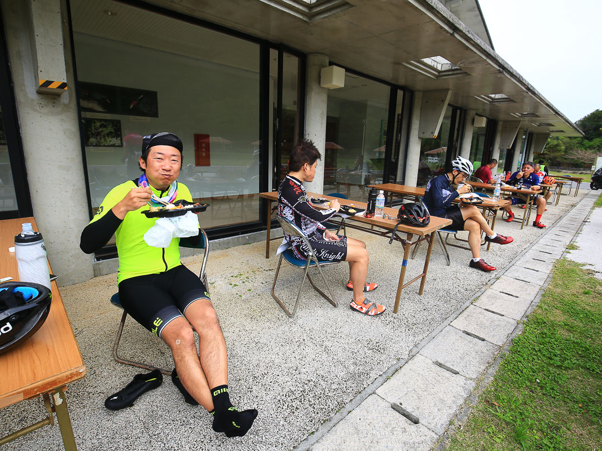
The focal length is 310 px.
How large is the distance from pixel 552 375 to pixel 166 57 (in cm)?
777

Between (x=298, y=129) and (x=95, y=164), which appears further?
(x=95, y=164)

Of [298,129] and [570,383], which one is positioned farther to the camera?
[298,129]

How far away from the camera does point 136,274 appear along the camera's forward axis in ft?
6.06

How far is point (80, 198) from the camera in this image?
304 centimetres

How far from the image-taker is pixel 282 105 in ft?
15.3

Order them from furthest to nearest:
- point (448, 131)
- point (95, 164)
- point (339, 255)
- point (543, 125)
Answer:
1. point (543, 125)
2. point (448, 131)
3. point (95, 164)
4. point (339, 255)

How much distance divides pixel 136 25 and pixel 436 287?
18.9ft

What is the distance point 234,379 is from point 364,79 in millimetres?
6042

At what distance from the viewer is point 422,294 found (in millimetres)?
3234

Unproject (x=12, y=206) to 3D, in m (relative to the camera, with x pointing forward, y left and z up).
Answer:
(2.91, 2.72, 0.18)

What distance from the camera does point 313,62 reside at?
4.73 meters

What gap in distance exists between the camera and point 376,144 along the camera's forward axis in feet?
24.8

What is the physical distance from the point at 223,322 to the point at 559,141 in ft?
156

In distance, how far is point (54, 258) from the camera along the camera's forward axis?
2977mm

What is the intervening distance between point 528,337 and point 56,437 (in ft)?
10.8

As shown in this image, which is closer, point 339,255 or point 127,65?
point 339,255

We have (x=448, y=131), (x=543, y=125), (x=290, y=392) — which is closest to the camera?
(x=290, y=392)

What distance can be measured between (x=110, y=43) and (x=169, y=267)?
6.02m

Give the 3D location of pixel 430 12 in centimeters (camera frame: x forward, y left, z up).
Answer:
(327, -139, 229)

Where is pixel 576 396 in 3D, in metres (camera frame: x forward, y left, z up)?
(1.95, -1.78, -1.11)

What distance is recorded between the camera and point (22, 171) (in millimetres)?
2760

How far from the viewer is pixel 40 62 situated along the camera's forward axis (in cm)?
252
